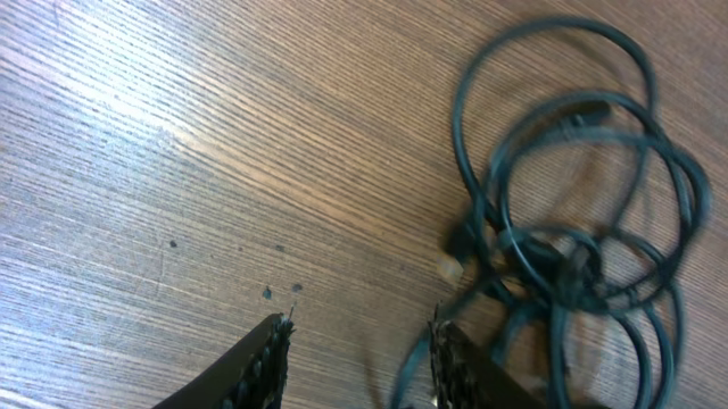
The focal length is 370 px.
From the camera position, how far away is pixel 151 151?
0.161 m

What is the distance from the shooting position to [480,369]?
0.067 meters

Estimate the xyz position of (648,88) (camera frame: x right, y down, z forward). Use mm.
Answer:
(171, -71, 220)

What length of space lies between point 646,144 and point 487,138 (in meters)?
0.109

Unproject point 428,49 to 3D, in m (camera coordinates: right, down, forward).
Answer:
(0.032, -0.079, 0.187)

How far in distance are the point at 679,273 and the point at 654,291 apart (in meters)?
0.022

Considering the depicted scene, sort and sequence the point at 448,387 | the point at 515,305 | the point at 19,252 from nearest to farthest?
the point at 448,387 < the point at 19,252 < the point at 515,305

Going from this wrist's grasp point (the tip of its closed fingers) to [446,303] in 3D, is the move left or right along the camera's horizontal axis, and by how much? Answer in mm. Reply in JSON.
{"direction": "right", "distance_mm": 45}

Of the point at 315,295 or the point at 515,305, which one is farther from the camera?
the point at 515,305

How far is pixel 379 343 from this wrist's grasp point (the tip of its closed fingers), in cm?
10.4

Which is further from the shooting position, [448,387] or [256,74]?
[256,74]

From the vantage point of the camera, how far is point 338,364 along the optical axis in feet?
0.614

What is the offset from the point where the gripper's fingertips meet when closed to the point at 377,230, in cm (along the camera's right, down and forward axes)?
(0.7, -2.1, 9.2)

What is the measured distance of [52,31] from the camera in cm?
15.0

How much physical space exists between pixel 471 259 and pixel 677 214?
0.146 meters

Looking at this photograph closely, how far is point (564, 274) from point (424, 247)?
88 mm

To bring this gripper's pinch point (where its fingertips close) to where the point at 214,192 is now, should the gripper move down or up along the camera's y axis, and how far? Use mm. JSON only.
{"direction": "up", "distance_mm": 40}

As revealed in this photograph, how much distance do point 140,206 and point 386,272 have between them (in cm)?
11.8

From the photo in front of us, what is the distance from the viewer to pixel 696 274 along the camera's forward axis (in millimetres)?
239

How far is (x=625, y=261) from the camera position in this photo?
22.5cm

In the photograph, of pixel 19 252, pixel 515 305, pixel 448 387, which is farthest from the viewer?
pixel 515 305

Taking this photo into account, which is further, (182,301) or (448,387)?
(182,301)

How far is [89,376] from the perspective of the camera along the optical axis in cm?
16.1

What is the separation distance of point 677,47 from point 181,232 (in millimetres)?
300

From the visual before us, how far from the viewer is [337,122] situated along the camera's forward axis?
0.586 ft

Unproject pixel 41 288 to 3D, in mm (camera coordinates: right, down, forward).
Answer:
(-137, 35, 155)

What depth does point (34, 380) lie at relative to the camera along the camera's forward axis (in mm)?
157
